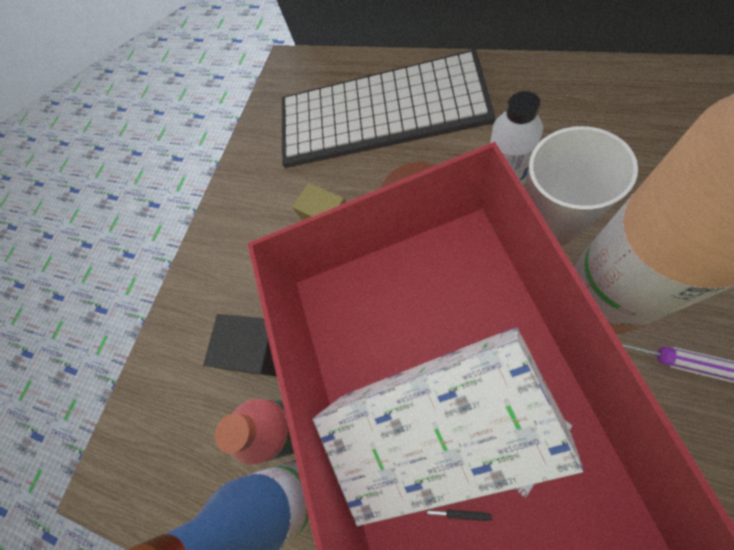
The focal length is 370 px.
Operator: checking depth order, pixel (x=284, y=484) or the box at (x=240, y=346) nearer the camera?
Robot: Pixel (x=284, y=484)
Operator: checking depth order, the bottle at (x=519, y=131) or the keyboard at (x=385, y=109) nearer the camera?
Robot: The bottle
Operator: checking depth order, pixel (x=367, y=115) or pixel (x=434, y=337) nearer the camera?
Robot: Pixel (x=434, y=337)
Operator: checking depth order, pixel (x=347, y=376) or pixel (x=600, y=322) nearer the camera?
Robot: Pixel (x=600, y=322)
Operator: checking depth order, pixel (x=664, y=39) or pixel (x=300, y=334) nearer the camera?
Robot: Pixel (x=300, y=334)
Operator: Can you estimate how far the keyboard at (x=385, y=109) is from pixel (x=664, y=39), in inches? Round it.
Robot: About 17 inches
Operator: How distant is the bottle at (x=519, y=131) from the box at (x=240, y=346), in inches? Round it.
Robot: About 15 inches
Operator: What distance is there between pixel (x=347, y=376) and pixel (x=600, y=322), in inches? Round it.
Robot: About 10 inches
